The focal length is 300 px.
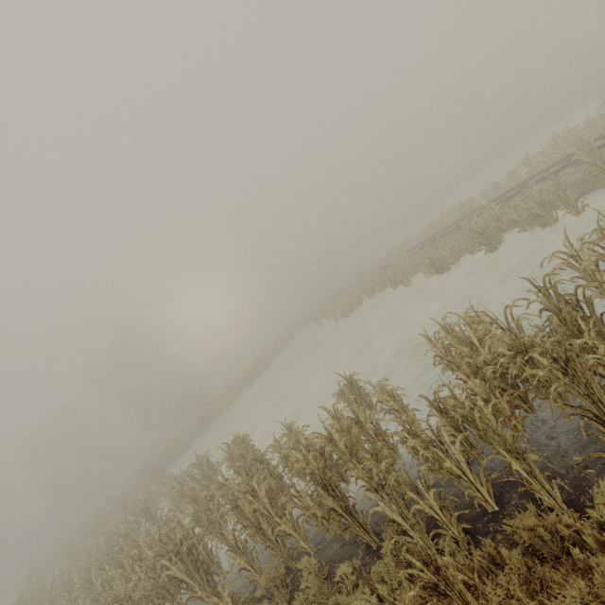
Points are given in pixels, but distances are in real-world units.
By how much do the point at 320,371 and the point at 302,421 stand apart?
5401 millimetres

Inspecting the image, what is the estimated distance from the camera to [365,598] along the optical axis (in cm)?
446

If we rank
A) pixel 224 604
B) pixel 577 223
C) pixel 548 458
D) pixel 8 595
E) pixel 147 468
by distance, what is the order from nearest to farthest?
pixel 548 458
pixel 224 604
pixel 577 223
pixel 147 468
pixel 8 595

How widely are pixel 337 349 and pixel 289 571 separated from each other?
601 inches

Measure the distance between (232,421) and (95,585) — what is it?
615 inches

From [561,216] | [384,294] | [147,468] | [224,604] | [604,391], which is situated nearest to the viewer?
[604,391]

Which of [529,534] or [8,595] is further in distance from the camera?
[8,595]

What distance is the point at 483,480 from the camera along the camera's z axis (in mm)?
4504

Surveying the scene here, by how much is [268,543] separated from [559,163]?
64.4ft

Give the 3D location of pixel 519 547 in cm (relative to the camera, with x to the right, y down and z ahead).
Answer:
(269, 304, 375)

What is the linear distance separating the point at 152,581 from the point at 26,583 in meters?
32.8

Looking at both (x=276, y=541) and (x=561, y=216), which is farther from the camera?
(x=561, y=216)

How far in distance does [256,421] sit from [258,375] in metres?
15.9

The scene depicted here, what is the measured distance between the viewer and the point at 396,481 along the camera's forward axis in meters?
5.95

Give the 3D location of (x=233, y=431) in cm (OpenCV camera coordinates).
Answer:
(-527, 992, 2327)

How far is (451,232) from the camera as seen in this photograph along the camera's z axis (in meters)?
20.2

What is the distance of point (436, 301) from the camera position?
15.0 m

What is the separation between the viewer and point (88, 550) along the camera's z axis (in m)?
18.9

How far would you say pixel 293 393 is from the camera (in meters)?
20.1

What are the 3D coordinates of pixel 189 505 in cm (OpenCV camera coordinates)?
(-395, 710, 1059)

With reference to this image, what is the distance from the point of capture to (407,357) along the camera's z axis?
38.5 feet
